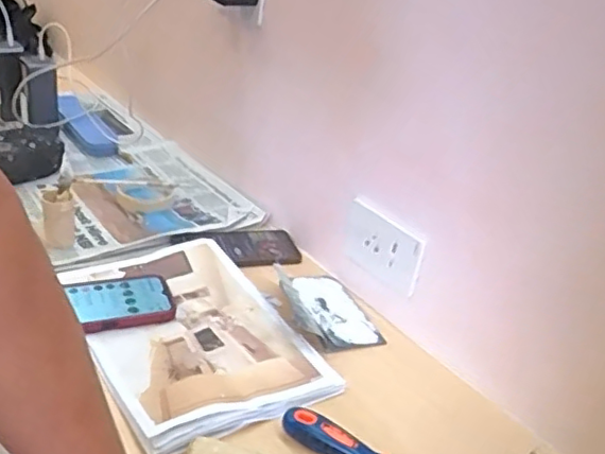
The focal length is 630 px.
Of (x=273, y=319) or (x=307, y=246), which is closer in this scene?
(x=273, y=319)

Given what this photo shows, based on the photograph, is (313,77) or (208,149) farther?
(208,149)

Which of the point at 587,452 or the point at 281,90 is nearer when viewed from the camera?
the point at 587,452

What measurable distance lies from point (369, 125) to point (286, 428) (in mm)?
379

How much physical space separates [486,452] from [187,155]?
0.705 metres

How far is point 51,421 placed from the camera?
36.6 centimetres

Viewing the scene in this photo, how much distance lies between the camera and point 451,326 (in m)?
0.739

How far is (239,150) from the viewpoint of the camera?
0.984 metres

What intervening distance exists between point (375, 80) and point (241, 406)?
0.403 metres

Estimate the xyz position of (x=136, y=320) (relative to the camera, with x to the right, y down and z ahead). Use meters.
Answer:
(-0.182, 0.103, 0.683)

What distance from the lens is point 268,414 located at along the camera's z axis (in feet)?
1.939

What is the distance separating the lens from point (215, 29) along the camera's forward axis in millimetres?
1019

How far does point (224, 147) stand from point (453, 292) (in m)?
0.457

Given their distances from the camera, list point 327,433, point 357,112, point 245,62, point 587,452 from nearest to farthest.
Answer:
point 327,433 < point 587,452 < point 357,112 < point 245,62

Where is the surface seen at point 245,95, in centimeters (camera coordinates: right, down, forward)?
(-8.6, -19.8, 96.5)

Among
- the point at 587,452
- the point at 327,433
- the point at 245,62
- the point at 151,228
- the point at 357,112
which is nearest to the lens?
the point at 327,433

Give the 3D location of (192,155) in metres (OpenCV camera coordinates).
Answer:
(-0.188, -0.122, 1.083)

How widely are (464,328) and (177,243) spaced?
37.6cm

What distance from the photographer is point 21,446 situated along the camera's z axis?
1.214 feet

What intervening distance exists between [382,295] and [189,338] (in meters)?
0.248

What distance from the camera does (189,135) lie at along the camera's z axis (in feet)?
3.605

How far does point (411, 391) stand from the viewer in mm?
666

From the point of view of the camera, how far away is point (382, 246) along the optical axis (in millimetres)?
743
